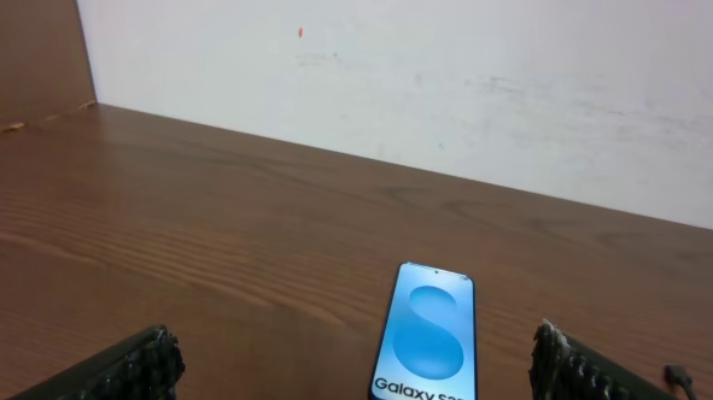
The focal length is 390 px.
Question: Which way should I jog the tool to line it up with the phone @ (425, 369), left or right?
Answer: Right.

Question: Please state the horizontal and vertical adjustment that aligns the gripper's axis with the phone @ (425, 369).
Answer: Right 48 millimeters; down 153 millimeters.

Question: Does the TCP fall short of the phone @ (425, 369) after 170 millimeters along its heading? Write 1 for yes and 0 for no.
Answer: 0

